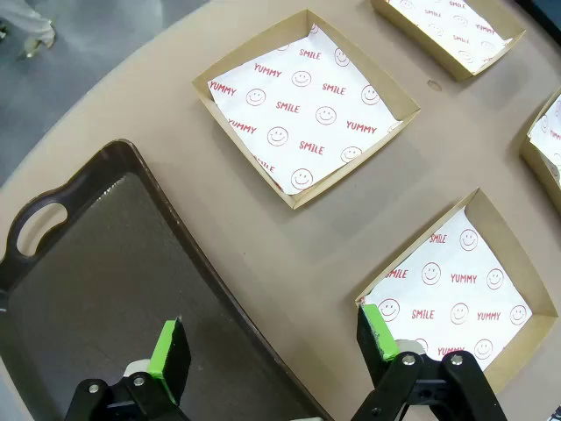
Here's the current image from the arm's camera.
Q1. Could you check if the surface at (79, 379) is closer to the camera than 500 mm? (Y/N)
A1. Y

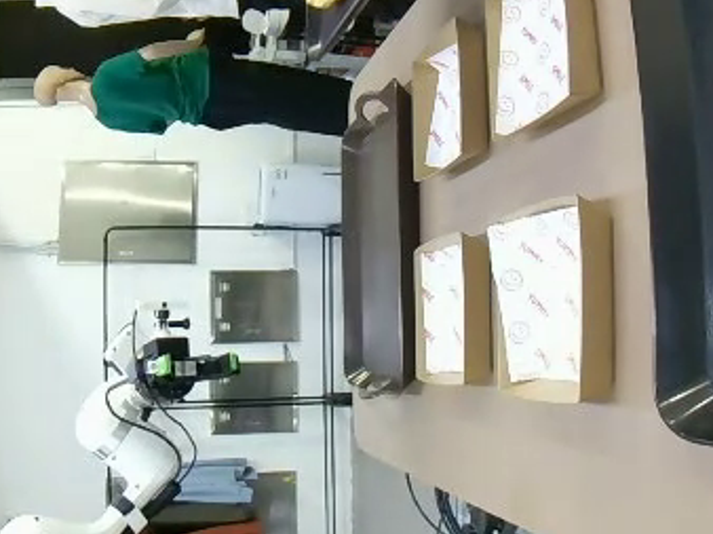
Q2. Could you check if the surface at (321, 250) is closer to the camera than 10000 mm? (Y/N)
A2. Y

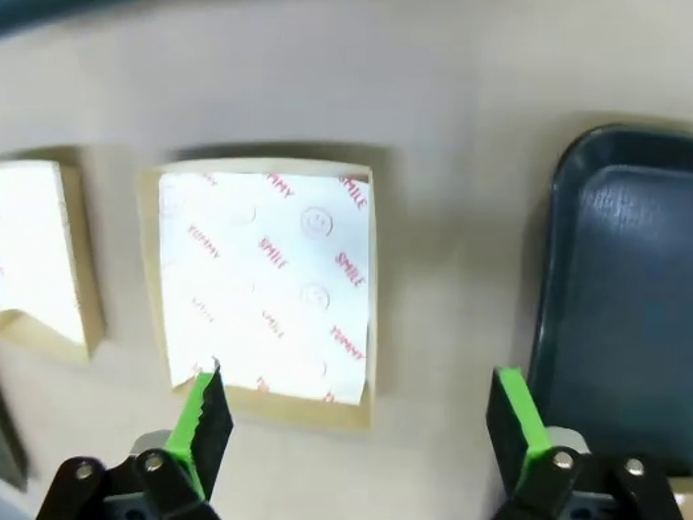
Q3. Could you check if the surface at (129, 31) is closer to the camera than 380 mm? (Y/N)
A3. Y

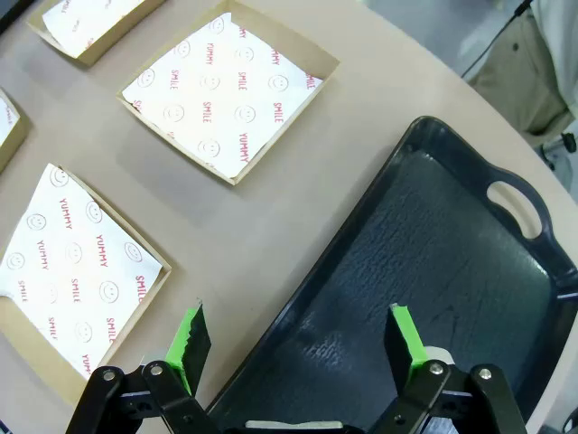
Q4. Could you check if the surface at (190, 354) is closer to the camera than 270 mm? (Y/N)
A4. Y

